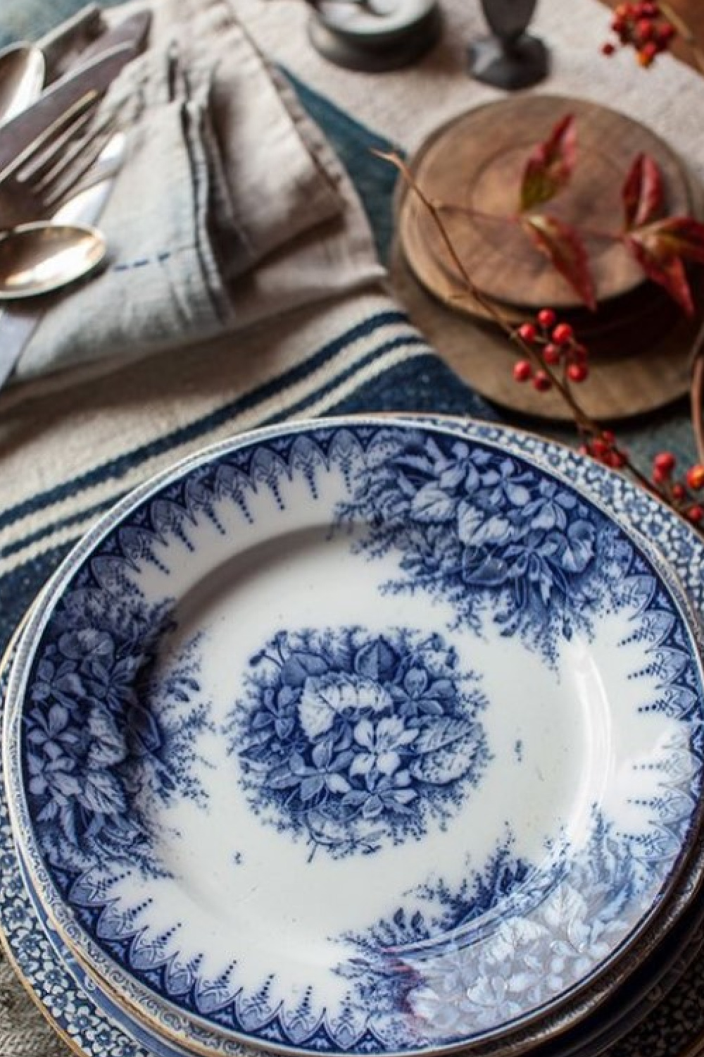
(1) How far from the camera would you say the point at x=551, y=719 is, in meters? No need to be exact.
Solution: 0.81 meters
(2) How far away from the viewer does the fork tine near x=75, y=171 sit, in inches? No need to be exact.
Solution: 39 inches
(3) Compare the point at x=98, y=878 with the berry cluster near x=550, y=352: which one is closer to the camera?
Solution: the point at x=98, y=878
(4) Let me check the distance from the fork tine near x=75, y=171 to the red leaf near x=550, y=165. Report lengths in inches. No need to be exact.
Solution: 9 inches
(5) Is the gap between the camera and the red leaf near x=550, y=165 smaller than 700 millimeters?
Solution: no
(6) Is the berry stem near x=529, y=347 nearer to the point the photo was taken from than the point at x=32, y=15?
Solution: yes
